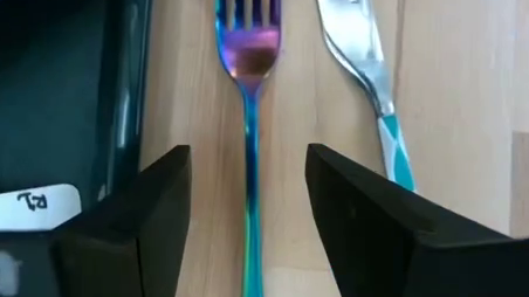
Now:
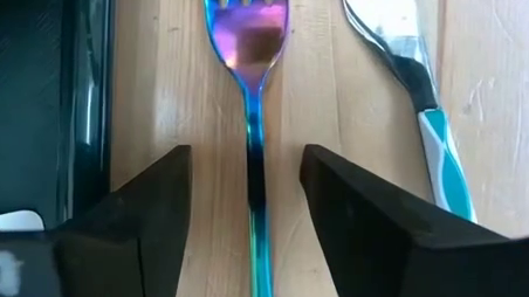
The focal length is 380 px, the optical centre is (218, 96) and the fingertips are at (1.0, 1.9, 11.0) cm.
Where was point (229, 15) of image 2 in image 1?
[235, 36]
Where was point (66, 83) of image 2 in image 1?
[108, 89]
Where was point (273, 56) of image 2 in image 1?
[267, 70]
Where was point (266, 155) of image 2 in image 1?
[259, 148]
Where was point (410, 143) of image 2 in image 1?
[371, 141]
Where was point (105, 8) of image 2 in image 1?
[143, 30]
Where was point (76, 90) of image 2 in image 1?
[118, 94]
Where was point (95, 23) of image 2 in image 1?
[134, 42]
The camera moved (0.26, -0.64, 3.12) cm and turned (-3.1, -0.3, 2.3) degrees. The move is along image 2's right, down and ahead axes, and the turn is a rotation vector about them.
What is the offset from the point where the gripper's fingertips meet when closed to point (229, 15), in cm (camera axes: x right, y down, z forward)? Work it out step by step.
Same point in image 1: (235, 36)
Lens distortion: small
Without the rotation = (235, 36) rotated by (3.1, 0.3, -2.3) degrees = (234, 14)
Disparity in x = 234 - 229 = 5 px, too small to triangulate
Estimated depth: about 11.0 cm
Right of the camera = (x - centre x) * depth / focal length = (229 - 218) * 11.0 / 380 = 0.3 cm
Down from the camera = (y - centre y) * depth / focal length = (15 - 96) * 11.0 / 380 = -2.3 cm
Offset = (right, down, depth) - fingertips = (0.3, -2.3, 11.0) - (1.0, 1.9, 11.0) = (-0.7, -4.2, 0.0) cm
Between the fingers? no
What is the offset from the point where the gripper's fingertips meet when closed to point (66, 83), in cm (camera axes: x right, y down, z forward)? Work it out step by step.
Same point in image 1: (108, 89)
Lens distortion: small
Without the rotation = (108, 89) rotated by (3.1, 0.3, -2.3) degrees = (109, 73)
Disparity in x = 109 - 66 = 43 px
Pixels from centre = 109 - 218 = -109 px
Depth = (focal length * move right - pixels from centre * move ahead) / disparity = (380 * 0.26 - (-109) * 3.12) / 43 = (98.8 - (-340.08)) / 43 = 438.88 / 43 = 10.2 cm
Right of the camera = (x - centre x) * depth / focal length = (66 - 218) * 10.2 / 380 = -4.1 cm
Down from the camera = (y - centre y) * depth / focal length = (83 - 96) * 10.2 / 380 = -0.3 cm
Offset = (right, down, depth) - fingertips = (-4.1, -0.3, 10.2) - (1.0, 1.9, 11.0) = (-5.1, -2.2, -0.8) cm
Between the fingers? no
